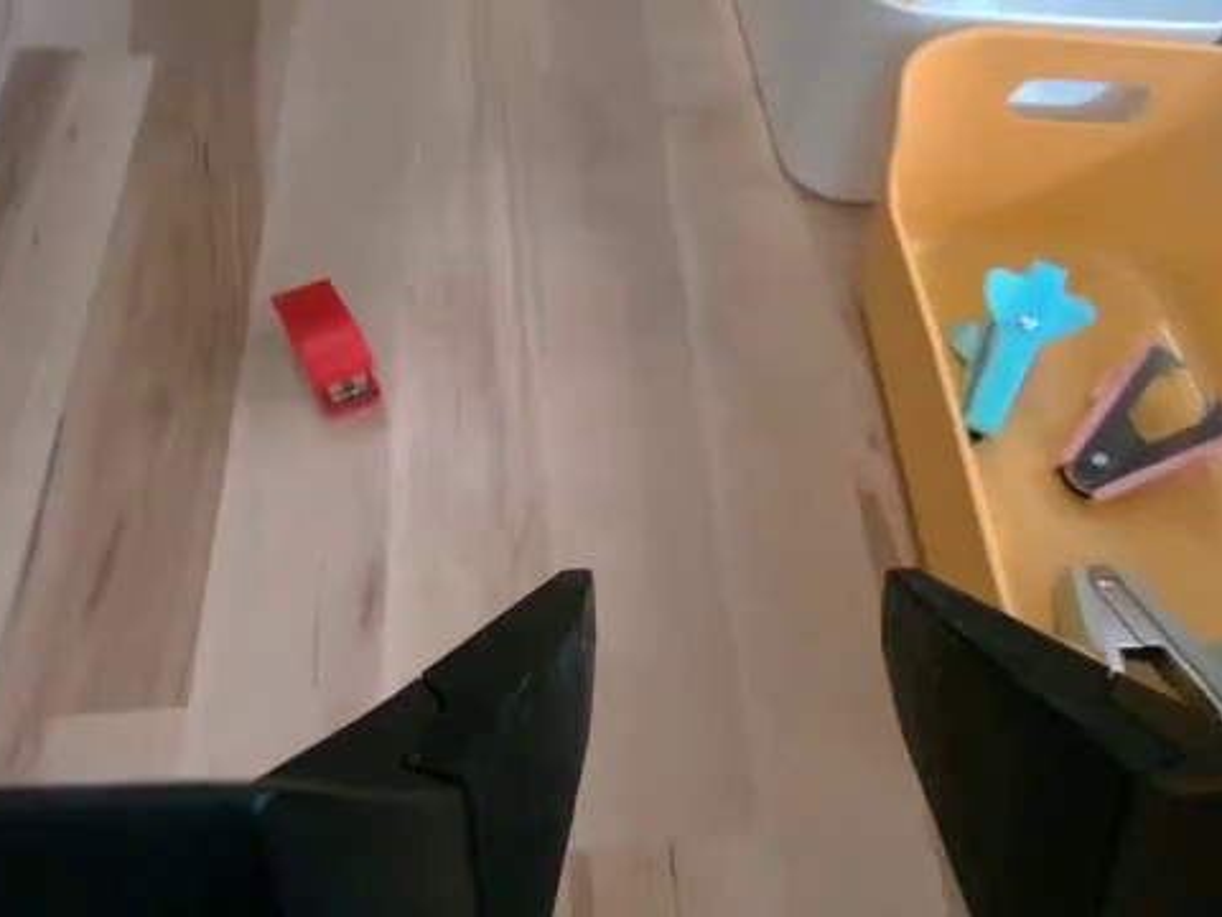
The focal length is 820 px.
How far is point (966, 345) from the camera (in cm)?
27.3
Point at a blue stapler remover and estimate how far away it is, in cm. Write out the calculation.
Pixel: (1019, 332)
Endpoints: (968, 383), (1064, 268)
Apparent size = sqrt((1064 - 968)**2 + (383 - 268)**2) = 150 px
Physical size ~ 4.2 cm
Depth = focal length * physical size / apparent size = 820 * 4.2 / 150 = 23.0 cm
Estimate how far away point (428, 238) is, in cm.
26.9
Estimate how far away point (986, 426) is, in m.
0.240
